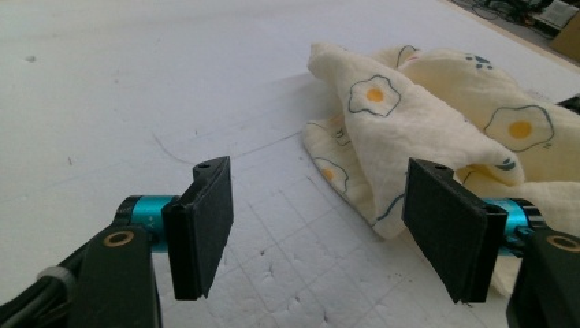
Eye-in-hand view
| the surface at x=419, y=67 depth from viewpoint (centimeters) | 19.7 |
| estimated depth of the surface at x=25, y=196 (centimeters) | 13.6 |
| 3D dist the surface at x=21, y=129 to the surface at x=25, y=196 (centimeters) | 4.7 |
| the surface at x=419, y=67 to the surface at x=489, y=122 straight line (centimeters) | 5.5 |
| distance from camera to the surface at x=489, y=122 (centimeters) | 17.7 |
